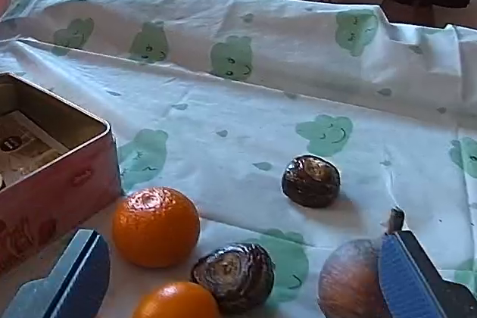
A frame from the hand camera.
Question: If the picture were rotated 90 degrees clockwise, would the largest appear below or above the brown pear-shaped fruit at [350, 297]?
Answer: Above

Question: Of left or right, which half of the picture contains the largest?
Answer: Left

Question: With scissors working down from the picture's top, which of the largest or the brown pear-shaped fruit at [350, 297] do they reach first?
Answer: The largest

